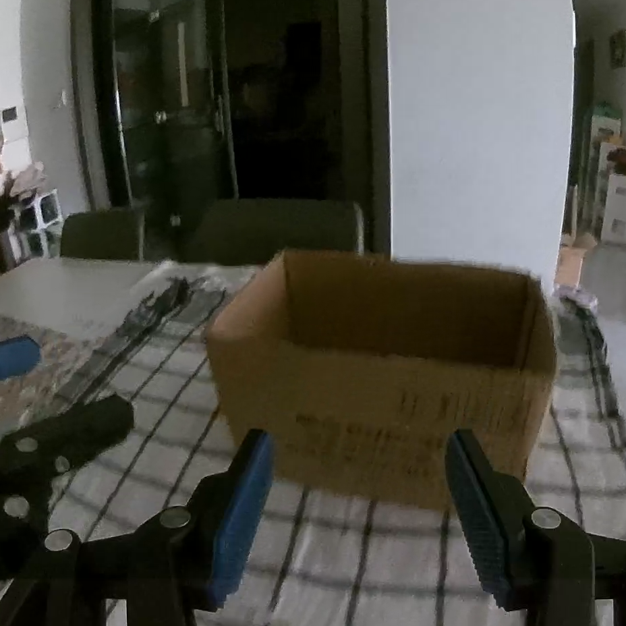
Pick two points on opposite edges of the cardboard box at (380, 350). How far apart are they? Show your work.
Real size ≈ 19.9 cm
Opposite edges: (366, 496), (390, 261)
Size in pixels = √((390 − 366)² + (496 − 261)²) = 236 px
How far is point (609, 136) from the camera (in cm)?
302.9
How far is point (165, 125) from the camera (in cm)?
157.3
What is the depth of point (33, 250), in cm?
177.7
